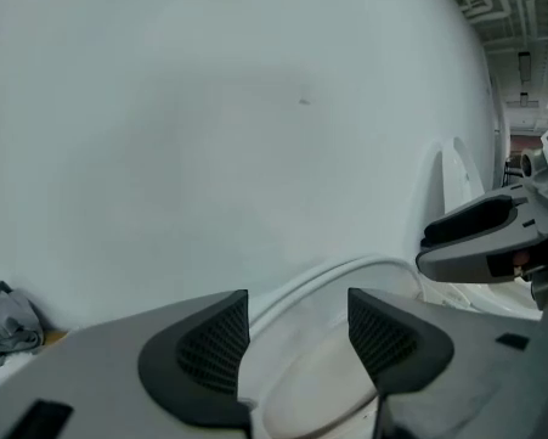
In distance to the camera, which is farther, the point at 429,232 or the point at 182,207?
the point at 182,207

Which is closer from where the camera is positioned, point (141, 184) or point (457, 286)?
point (141, 184)

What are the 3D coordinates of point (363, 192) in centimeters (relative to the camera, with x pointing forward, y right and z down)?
(45.0, 23.9, -6.9)

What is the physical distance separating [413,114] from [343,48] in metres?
0.35

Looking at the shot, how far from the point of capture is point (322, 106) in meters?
0.35

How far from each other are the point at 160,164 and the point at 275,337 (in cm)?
29.4

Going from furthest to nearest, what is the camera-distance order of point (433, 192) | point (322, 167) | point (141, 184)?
1. point (433, 192)
2. point (322, 167)
3. point (141, 184)

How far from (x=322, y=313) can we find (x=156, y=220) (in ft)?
0.95

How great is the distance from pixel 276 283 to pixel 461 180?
2.947 ft

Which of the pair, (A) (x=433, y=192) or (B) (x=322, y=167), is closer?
(B) (x=322, y=167)

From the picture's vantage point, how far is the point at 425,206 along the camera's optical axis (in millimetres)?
610

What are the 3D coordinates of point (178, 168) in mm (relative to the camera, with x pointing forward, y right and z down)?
(286, -162, -82)

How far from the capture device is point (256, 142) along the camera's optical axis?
0.32 m

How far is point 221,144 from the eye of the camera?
0.987ft

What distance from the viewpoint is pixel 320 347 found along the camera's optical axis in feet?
0.58

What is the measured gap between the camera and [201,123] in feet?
0.92

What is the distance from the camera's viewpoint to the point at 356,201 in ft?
1.47

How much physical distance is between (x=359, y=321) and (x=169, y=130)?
1.127ft

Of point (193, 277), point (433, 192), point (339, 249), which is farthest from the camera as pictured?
point (433, 192)

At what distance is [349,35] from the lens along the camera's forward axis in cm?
31.7

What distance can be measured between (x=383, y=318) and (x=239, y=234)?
0.31 meters

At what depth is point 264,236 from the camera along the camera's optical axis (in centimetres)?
37.3

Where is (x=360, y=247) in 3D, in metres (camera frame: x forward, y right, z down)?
(0.495, 0.247, 0.085)
